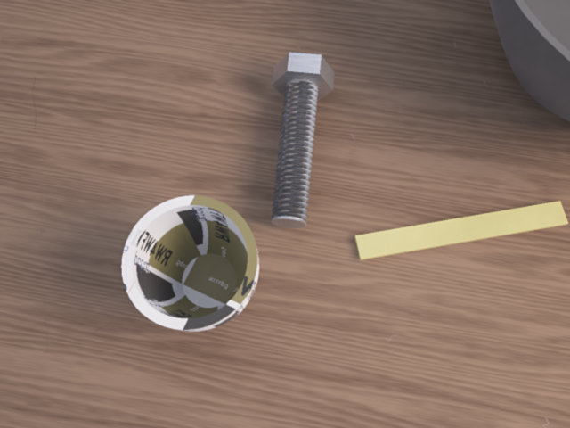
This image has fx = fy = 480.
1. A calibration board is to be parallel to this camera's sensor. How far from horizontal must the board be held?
17 deg
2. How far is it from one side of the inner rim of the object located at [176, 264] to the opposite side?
50 mm
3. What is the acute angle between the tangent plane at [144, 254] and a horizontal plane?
88 deg
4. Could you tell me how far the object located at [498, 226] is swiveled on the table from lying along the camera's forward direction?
79 deg
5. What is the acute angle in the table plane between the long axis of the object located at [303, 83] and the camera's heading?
5 deg
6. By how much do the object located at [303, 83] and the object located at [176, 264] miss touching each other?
19 mm
